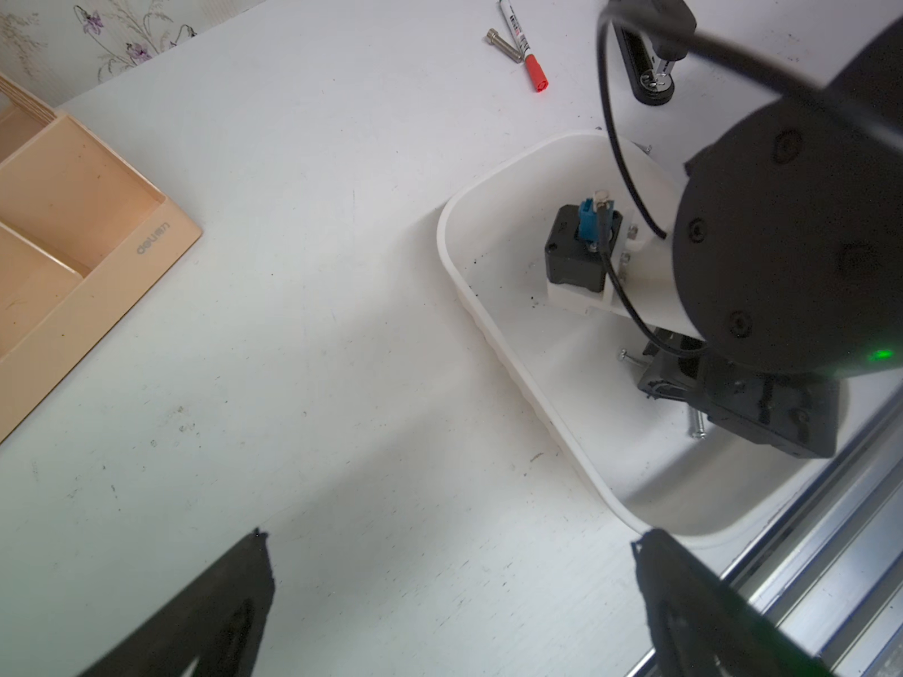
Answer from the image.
### In 3D, how far are the fingertips from the red cap? No need to be exact.
About 42 cm from the red cap.

